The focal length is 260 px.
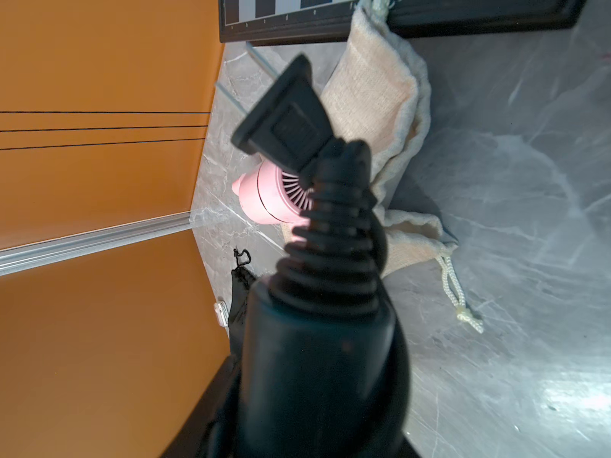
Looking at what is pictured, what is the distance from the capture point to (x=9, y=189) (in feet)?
1.456

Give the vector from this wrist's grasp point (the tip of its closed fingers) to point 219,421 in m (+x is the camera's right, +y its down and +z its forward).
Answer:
(-0.018, -0.001, -0.028)

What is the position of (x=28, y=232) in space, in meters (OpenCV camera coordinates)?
(-0.642, 0.007, 0.555)

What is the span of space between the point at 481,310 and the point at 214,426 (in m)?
0.182

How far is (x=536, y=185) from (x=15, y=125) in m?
0.617

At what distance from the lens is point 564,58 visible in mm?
127

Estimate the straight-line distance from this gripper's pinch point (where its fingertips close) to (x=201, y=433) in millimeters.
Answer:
38

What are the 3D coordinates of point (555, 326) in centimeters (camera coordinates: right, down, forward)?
(13.9, 5.0, 15.3)

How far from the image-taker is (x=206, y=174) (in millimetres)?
562

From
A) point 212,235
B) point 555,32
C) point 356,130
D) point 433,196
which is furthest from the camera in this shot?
point 212,235

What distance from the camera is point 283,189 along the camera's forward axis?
0.201 m

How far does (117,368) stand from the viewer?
614mm

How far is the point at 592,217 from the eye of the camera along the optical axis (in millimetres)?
133

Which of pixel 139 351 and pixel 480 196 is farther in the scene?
pixel 139 351

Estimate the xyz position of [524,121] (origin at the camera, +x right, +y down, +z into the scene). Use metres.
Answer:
(0.116, -0.054, 0.142)

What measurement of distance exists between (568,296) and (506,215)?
4.8 cm

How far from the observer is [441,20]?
12.8 cm

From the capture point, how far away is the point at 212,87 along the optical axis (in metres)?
0.471

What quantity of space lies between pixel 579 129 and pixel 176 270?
33.15 inches

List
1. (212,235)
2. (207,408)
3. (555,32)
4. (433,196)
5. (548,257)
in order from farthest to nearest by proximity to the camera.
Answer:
(212,235) > (433,196) > (548,257) > (555,32) > (207,408)

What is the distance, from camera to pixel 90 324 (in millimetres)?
619

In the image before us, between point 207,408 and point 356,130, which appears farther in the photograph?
point 356,130

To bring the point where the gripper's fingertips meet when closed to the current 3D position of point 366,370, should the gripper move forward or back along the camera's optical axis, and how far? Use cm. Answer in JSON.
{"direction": "back", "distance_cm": 4.1}

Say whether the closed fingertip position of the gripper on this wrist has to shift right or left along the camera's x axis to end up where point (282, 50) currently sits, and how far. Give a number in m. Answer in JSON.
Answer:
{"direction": "left", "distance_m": 0.022}

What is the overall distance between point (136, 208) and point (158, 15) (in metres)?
0.483

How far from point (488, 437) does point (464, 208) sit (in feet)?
0.519

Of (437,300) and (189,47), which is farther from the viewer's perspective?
(189,47)
